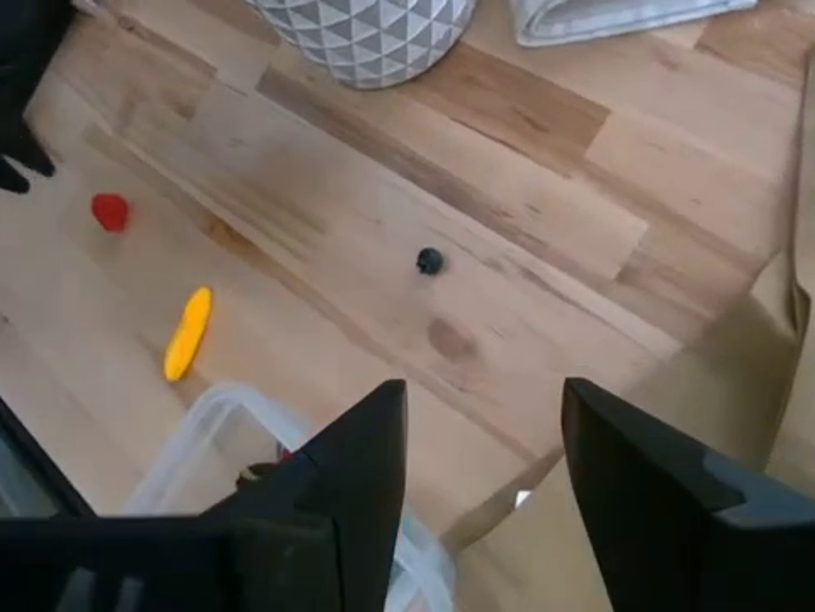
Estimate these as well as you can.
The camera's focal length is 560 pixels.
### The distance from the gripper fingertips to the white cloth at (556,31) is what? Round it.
26cm.

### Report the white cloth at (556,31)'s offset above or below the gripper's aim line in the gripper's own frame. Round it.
9cm up.

